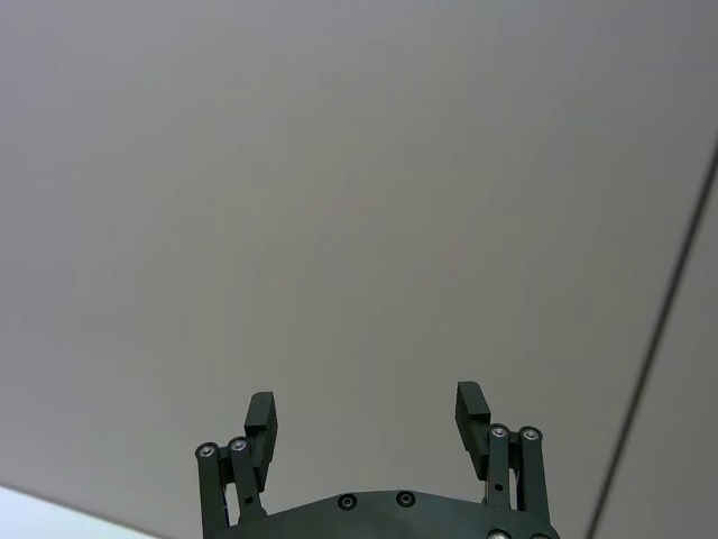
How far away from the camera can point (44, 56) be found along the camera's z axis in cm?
29.9

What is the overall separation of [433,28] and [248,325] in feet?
0.712

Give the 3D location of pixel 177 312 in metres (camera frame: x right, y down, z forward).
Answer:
(-0.130, 0.032, 0.324)

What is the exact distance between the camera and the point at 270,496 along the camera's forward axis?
0.346 meters

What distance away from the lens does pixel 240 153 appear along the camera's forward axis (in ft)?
0.915

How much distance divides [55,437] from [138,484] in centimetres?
8.8

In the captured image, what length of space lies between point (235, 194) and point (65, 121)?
0.139 m

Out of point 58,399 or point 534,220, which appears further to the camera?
point 58,399

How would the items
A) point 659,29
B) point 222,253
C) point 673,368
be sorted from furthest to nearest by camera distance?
point 222,253
point 673,368
point 659,29

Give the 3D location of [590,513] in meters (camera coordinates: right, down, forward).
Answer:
(0.149, 0.155, 0.277)

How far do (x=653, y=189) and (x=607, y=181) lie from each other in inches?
0.87

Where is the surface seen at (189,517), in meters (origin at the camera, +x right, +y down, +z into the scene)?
(-0.141, 0.210, 0.372)

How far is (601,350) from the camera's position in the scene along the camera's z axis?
25.0cm

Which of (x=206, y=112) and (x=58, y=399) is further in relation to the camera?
(x=58, y=399)

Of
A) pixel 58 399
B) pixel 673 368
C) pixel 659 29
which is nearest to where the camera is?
pixel 659 29

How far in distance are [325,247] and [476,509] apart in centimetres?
20.0

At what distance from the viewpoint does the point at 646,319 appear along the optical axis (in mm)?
239

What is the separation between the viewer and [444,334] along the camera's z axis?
273 millimetres

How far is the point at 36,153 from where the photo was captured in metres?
0.321

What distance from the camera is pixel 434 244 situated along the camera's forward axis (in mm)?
260

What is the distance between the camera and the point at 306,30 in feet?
0.816

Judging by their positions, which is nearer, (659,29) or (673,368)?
(659,29)

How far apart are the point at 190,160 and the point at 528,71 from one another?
210 mm
